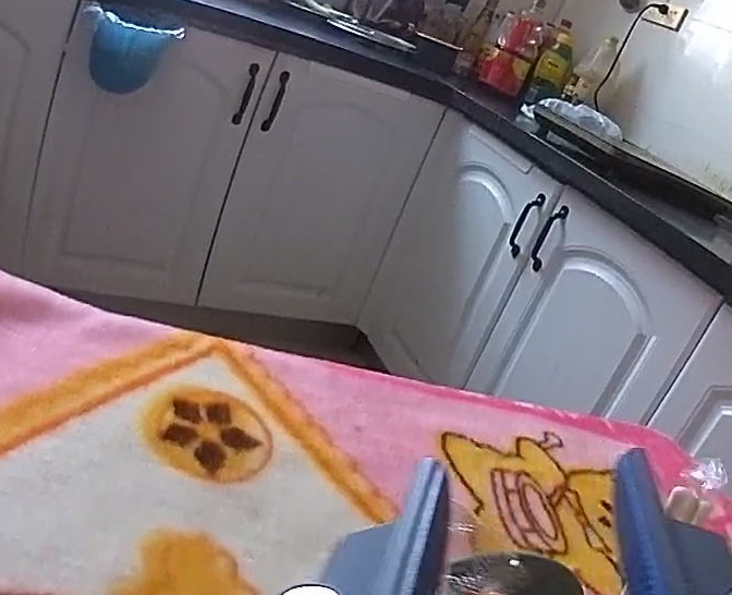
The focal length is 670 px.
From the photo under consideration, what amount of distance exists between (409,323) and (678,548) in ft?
4.621

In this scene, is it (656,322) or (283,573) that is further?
(656,322)

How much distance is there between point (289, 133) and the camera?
1351mm

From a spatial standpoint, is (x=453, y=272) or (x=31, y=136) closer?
(x=31, y=136)

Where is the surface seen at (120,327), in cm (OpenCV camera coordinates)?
(-19.5, 2.2, 50.5)

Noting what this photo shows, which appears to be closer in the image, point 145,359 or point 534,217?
point 145,359

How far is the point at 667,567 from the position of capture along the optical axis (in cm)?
7.9

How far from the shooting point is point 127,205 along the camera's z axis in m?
1.305

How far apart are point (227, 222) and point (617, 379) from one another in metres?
0.861

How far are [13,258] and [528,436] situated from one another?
3.728ft

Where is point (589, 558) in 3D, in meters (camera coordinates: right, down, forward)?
(0.158, 0.192, 0.446)

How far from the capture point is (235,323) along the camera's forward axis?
5.059 feet

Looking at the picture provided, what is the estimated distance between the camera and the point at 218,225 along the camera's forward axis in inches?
55.43

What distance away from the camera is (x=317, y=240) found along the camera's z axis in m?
1.514

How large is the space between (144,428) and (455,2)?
1.673 m

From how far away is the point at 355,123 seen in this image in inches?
54.82

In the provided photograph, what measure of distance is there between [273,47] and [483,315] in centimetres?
66.4

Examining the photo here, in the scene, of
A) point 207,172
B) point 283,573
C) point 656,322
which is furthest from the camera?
point 207,172

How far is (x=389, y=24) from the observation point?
1.690 metres

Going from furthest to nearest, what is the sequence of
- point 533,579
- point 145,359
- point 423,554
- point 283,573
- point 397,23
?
point 397,23 > point 145,359 > point 283,573 > point 533,579 > point 423,554

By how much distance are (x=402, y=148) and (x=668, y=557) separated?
4.678 feet

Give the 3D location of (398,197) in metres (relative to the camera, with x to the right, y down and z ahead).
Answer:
(0.070, -0.226, 1.522)

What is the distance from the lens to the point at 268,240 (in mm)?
1472
